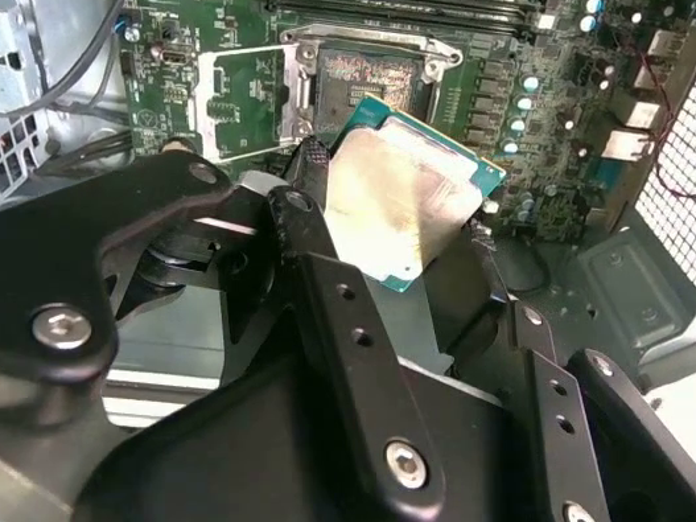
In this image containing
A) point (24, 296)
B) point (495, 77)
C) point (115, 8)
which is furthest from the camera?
point (495, 77)

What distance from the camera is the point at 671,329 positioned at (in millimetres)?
242

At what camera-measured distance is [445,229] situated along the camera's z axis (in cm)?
14.9

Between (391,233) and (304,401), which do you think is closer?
(304,401)

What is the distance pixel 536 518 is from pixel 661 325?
221 mm

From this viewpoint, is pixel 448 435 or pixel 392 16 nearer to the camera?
pixel 448 435

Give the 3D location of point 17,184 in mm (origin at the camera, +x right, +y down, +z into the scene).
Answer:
(-202, -47, 317)

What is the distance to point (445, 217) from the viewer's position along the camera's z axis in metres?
0.146

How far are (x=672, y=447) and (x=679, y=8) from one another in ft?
0.855

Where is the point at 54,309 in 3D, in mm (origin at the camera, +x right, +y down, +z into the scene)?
(-35, 6, 62)

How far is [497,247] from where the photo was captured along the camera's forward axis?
35.7cm

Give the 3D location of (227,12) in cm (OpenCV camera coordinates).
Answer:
(-6.5, -13.5, 27.9)

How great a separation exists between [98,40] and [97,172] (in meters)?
0.127

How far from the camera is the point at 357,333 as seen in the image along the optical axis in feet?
0.261

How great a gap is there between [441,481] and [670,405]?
0.755 feet

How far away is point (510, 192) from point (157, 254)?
284 millimetres

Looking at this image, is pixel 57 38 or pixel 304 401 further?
pixel 57 38

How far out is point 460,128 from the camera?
1.037ft

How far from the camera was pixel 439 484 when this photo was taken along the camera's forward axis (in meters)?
0.063

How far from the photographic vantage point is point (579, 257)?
1.033ft

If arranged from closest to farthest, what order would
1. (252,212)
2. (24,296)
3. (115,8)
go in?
1. (24,296)
2. (252,212)
3. (115,8)

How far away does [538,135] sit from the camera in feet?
1.039
